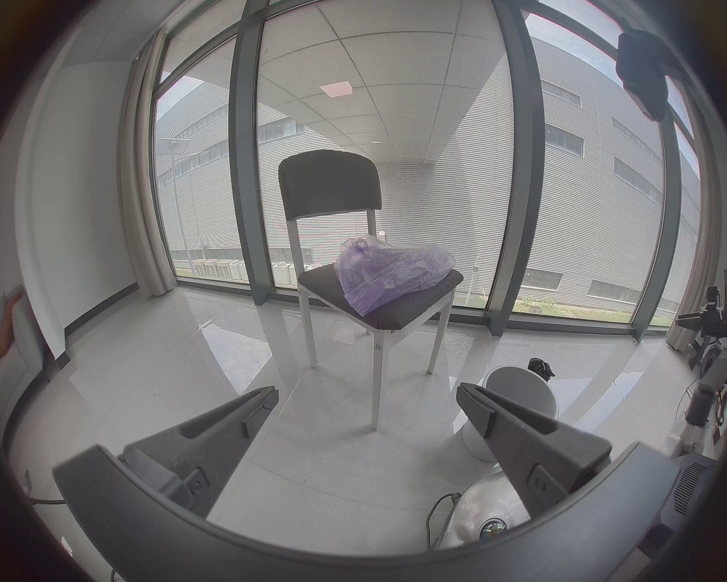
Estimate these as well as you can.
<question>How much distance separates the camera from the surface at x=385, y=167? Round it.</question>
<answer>34 in, roughly.</answer>
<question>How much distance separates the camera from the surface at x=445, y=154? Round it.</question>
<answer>31 in, roughly.</answer>
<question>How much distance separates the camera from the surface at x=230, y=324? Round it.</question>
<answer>40 in, roughly.</answer>
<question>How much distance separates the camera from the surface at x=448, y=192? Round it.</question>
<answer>34 in, roughly.</answer>
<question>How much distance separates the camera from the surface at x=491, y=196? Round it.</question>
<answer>31 in, roughly.</answer>
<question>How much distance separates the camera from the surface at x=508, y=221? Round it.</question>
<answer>32 in, roughly.</answer>
